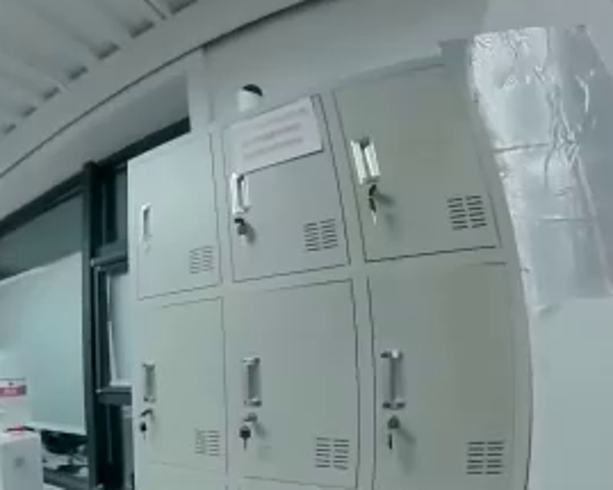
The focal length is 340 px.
Operator: distance camera the lockers located at (342,329)
Give it in inches.
Robot: 27.8
Operator: Estimate how far from the lens the spot at pixel (217,126) is. Give it in inches.
Robot: 36.6
Operator: Guess how far the spot at pixel (5,67) is from the lens. Give it in inches.
Robot: 57.2
Operator: Please tell me the depth of the spot at pixel (201,452) as seen from the camera. Give it in inches.
Robot: 26.9
